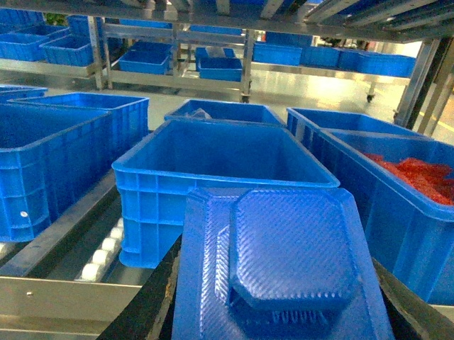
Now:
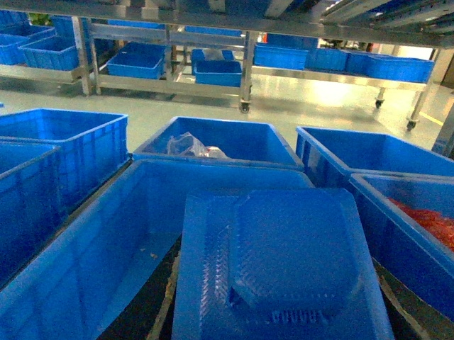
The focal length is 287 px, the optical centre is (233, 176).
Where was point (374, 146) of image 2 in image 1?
[351, 124]
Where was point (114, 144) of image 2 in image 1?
[140, 119]
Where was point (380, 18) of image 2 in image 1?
[351, 18]
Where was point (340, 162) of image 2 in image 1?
[315, 125]
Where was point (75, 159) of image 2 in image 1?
[117, 124]
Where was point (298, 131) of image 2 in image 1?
[288, 110]
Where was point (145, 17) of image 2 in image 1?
[166, 18]
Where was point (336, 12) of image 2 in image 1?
[315, 14]
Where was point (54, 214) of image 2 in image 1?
[106, 161]
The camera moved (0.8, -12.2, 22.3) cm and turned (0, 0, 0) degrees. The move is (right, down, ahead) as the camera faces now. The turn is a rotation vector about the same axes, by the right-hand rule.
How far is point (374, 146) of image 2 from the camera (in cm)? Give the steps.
Match in image 1: (351, 124)
Lens distortion: small
Corrected for the turn = (351, 124) rotated by (0, 0, 0) degrees = (351, 124)
Shift in x = 351 − 374 = -23 px
Pixels from centre = 351 − 233 = 118 px
Depth = (focal length × move right − pixels from centre × move ahead) ÷ shift = (287 × 0.8 − 118 × 22.3) ÷ (-23) = (229.6 − 2631.4) ÷ (-23) = -2401.8 ÷ (-23) = 104.4 cm
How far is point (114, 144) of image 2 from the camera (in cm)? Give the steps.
Match in image 1: (140, 119)
Lens distortion: small
Corrected for the turn = (140, 119) rotated by (0, 0, 0) degrees = (140, 119)
Shift in x = 140 − 114 = 26 px
Pixels from centre = 140 − 233 = -93 px
Depth = (focal length × move right − pixels from centre × move ahead) ÷ shift = (287 × 0.8 − (-93) × 22.3) ÷ 26 = (229.6 − (-2073.9)) ÷ 26 = 2303.5 ÷ 26 = 88.6 cm
